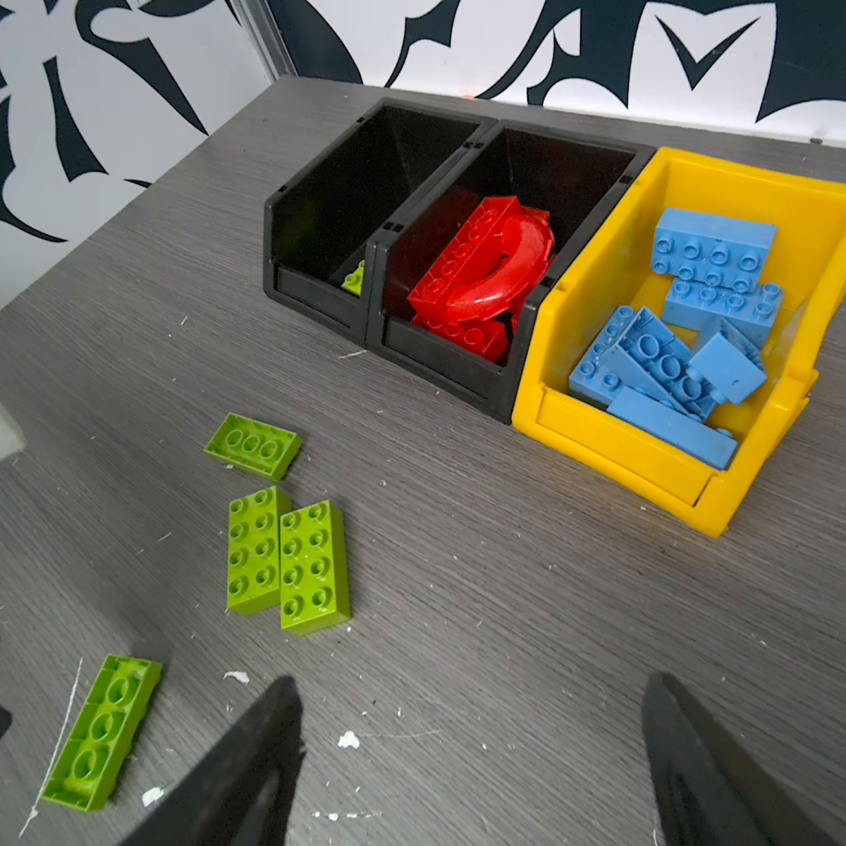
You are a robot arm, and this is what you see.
* **fingertip offset to the yellow plastic bin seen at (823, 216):** right: 19.1 centimetres, then up: 6.8 centimetres, then forward: 21.3 centimetres
* **end effector lateral offset to the green brick seen at (80, 785):** left: 20.3 centimetres
* **Gripper-view vertical move to the black tray seen at (569, 174):** up
